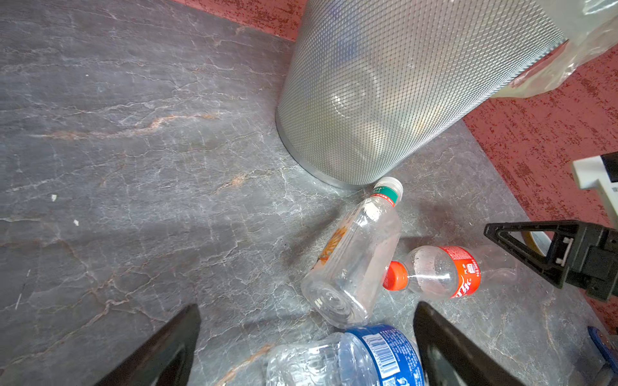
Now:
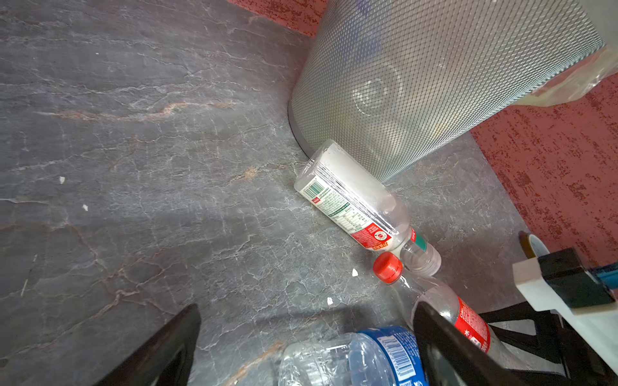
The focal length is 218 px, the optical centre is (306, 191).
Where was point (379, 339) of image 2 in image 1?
[363, 337]
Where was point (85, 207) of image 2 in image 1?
[76, 223]
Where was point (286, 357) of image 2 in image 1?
[272, 359]
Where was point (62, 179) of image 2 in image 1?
[54, 196]
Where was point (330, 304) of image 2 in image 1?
[319, 305]
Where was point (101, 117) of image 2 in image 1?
[91, 136]
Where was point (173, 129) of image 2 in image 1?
[161, 142]
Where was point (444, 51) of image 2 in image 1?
[413, 51]
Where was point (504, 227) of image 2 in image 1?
[504, 220]
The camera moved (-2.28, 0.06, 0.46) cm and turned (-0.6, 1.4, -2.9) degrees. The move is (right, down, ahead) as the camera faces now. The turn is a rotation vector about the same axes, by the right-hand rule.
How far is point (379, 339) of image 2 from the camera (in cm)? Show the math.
Match in image 1: (363, 337)
Lens distortion: small, but non-square pixels can throw off triangulation
Depth: about 18.5 cm
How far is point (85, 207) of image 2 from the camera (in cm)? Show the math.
Match in image 1: (76, 223)
Lens distortion: small
Without the rotation = (76, 223) rotated by (0.6, -1.4, 2.9) degrees = (63, 209)
Parallax in x = 63 - 85 = -22 px
Pixels from centre = 63 - 306 = -243 px
Depth = (focal length * move right - pixels from centre * move ahead) / parallax = (218 * (-2.28) - (-243) * 0.46) / (-22) = (-497.04 - (-111.78)) / (-22) = -385.26 / (-22) = 17.5 cm
